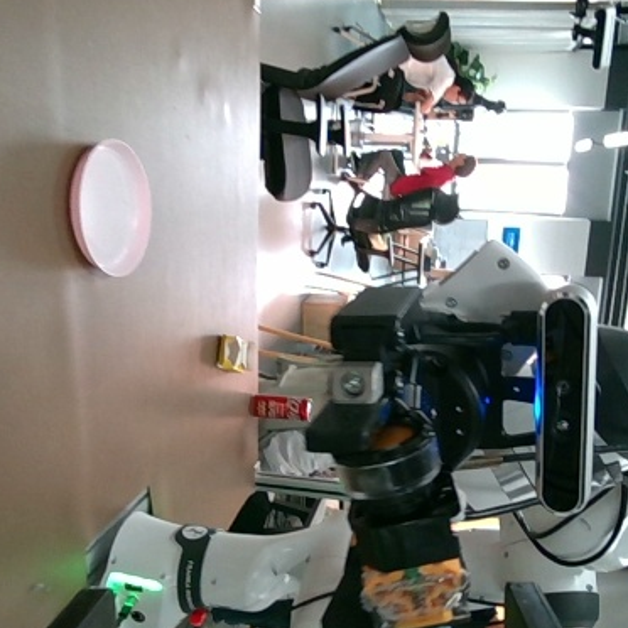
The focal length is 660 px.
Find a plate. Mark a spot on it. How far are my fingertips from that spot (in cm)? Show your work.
Where the fingertips would meet: at (315, 597), depth ≈ 16.4 cm
Plate: at (108, 189), depth ≈ 88.1 cm
Ahead = object depth − fingertip depth = 88.1 − 16.4 = 71.7 cm
Right of the fingertips ≈ -32.4 cm
Down from the fingertips ≈ -27.8 cm
Distance = √(ahead² + right² + down²) = √(71.7² + (-32.4)² + (-27.8)²) = 83.4 cm
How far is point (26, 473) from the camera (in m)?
0.767
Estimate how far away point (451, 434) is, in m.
0.324
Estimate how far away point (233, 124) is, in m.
1.340
